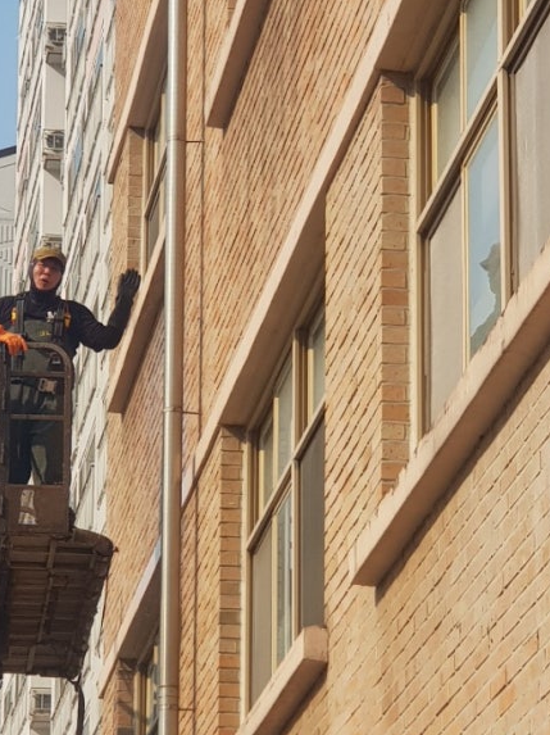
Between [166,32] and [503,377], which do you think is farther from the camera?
[166,32]

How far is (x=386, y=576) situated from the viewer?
1001cm

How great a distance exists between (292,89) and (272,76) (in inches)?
27.0

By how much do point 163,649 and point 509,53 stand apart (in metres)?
6.96

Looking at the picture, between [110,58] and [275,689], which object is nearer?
[275,689]

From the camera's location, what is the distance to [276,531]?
13.5m

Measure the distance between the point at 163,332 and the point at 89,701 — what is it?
15.8 metres

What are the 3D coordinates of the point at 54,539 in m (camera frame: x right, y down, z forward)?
(-1.55, 1.21, 16.85)

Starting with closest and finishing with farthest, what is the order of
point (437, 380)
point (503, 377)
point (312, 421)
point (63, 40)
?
point (503, 377), point (437, 380), point (312, 421), point (63, 40)

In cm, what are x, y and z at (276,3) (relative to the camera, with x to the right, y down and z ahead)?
(1, -207, 1361)

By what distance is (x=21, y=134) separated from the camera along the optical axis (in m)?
55.8

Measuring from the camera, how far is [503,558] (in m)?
8.28

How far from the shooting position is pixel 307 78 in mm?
12493

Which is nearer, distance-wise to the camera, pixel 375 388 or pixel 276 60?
pixel 375 388

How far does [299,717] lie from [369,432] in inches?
74.0

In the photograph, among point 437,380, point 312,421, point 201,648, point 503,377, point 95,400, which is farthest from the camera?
point 95,400

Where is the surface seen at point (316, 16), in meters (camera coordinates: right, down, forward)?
(0.21, -1.81, 12.37)

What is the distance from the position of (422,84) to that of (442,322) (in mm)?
1243

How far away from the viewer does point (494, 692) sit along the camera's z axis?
8.23 m

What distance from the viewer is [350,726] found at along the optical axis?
1048 centimetres

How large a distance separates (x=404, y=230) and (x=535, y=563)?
2.94m

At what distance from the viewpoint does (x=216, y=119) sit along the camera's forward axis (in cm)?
1501

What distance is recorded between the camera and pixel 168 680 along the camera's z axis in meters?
15.0
